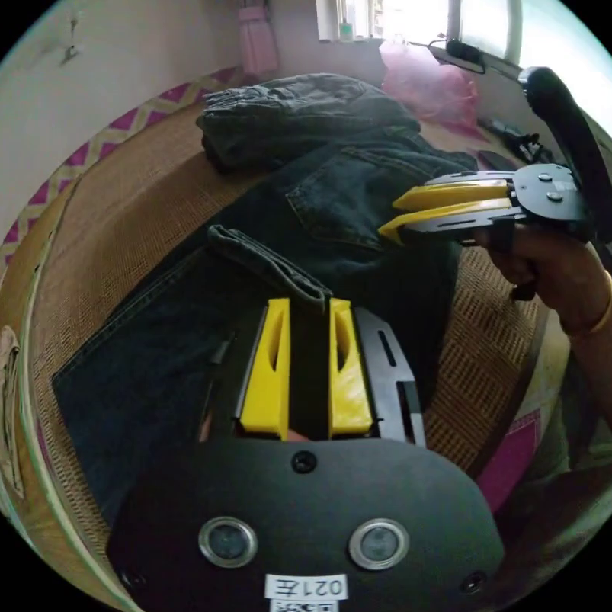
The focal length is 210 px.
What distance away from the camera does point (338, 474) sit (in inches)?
1.78

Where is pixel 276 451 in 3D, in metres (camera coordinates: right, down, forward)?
(-0.008, 0.039, 0.051)

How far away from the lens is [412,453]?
4.8 centimetres

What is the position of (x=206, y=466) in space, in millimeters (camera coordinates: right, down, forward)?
(-28, 44, 46)

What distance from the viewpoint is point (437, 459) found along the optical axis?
0.04 m

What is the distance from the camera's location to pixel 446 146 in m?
0.42

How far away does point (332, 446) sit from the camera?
0.05 meters

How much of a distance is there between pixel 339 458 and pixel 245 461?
0.081 feet

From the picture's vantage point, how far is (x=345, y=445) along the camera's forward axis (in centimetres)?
5.1

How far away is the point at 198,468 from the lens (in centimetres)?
4.6

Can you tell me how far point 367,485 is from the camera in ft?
0.14

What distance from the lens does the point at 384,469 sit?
45 mm

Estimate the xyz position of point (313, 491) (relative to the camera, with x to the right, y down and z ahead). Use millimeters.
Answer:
(1, 46, 42)
